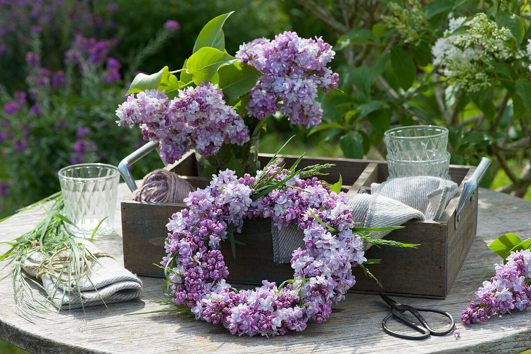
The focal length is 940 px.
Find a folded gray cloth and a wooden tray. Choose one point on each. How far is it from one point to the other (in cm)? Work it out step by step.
Folded gray cloth: pixel (380, 210), depth: about 110.7 cm
Wooden tray: pixel (256, 235), depth: about 115.9 cm
Difference in the image plane: about 15.0 cm
Depth difference = 115.9 - 110.7 = 5.2 cm
Straight-line distance = sqrt(difference in the image plane^2 + depth difference^2) = sqrt(15.0^2 + 5.2^2) = 15.9 cm
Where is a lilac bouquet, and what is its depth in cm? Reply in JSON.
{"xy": [229, 95], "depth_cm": 121.1}
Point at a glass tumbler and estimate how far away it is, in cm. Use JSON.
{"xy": [90, 196], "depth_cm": 133.0}
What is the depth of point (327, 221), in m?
1.073
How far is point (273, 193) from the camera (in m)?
1.105
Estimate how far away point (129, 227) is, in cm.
120.8
